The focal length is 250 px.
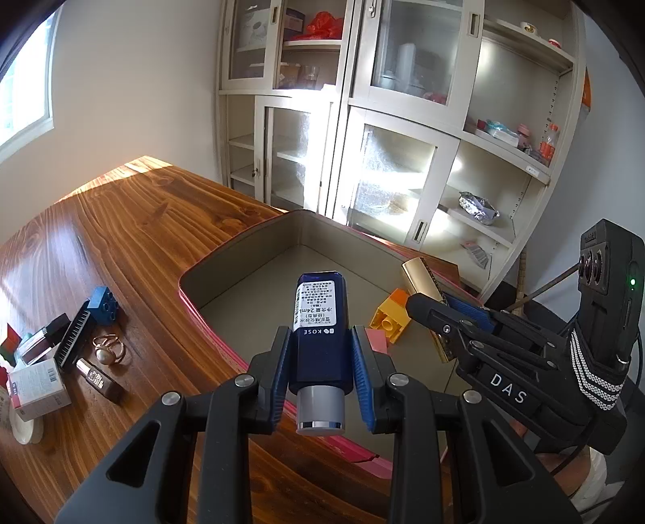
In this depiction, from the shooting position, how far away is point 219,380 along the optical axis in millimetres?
186

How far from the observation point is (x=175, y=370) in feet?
0.600

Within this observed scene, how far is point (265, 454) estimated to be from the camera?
145mm

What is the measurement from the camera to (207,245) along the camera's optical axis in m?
0.311

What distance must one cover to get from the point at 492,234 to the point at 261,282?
0.915 metres

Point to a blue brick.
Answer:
[104, 304]

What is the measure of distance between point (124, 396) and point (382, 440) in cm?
22.9

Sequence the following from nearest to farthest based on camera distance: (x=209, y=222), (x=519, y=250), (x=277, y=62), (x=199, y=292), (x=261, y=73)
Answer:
(x=199, y=292)
(x=209, y=222)
(x=519, y=250)
(x=277, y=62)
(x=261, y=73)

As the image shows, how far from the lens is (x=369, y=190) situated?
1.014 meters

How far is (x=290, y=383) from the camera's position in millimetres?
98

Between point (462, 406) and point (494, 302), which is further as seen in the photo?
point (494, 302)

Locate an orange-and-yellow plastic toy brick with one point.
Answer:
(389,317)

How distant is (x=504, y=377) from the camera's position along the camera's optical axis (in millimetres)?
76

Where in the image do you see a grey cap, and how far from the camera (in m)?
(320, 408), 0.088 m

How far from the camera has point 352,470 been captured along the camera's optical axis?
14.2 cm

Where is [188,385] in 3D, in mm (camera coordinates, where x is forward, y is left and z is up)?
(176, 112, -100)

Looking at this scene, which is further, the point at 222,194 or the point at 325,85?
the point at 325,85

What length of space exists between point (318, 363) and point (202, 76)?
1.561m

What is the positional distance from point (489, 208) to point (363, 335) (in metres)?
1.021

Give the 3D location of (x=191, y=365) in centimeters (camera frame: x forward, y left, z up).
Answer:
(19.0, 11.4, -8.7)
